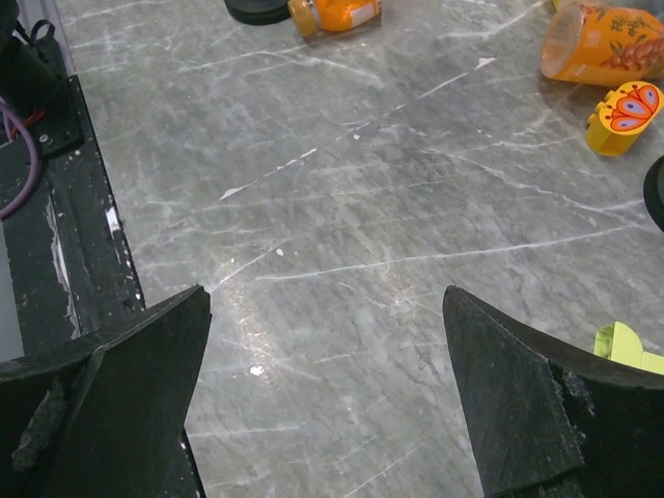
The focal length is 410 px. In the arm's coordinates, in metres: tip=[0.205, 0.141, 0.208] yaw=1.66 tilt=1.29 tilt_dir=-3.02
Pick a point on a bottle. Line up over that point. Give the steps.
Bottle: pixel (603, 46)
Going straight down, the gripper lands at: (367, 367)
Gap right in the image: about 0.213 m
Gap up in the image: about 0.251 m
Image right, in the arm's axes = (cos(yaw), sin(yaw)) = (cos(1.66), sin(1.66)) = (-0.089, 0.996)
Image up, in the arm's axes = (-sin(yaw), cos(yaw)) = (-0.996, -0.089)
Move = gap right * image right + gap up * image up = 0.213 * (-0.089, 0.996) + 0.251 * (-0.996, -0.089) = (-0.269, 0.190) m
Goal = tip + move = (0.205, 0.141) + (-0.269, 0.190) = (-0.064, 0.331) m
Length of the move = sqrt((-0.269)^2 + 0.190^2) = 0.329 m
Lined up already (within 0.02 m)? 0.329 >= 0.02, so no
